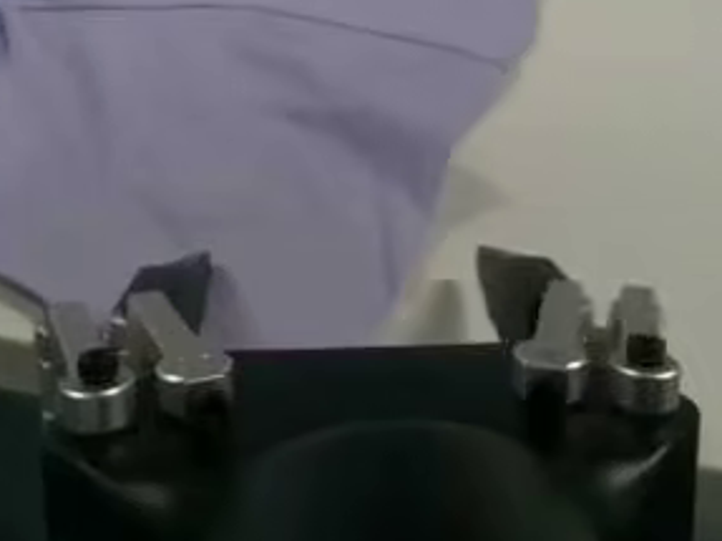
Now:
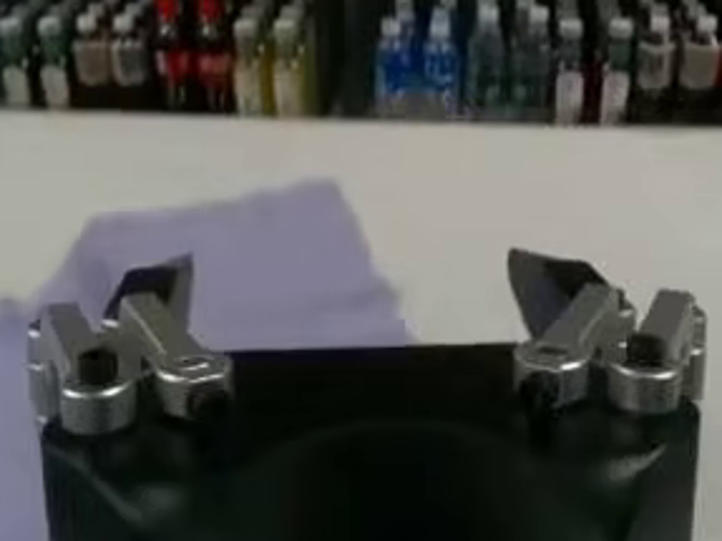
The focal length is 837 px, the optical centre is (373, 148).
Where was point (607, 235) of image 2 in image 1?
out of view
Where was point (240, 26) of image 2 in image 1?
out of view
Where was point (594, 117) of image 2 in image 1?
out of view
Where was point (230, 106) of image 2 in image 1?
out of view
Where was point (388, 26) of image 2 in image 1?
out of view
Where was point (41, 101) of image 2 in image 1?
out of view
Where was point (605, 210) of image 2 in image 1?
out of view
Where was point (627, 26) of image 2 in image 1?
out of view
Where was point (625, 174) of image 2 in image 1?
out of view
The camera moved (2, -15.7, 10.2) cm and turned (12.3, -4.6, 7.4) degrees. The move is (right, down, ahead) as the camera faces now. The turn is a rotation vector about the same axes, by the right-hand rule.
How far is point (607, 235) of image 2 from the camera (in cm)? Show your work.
In image 1: out of view, so can't triangulate
Depth by eye ~ 47.8 cm
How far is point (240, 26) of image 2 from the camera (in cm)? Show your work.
In image 1: out of view, so can't triangulate
Depth by eye ~ 143.6 cm
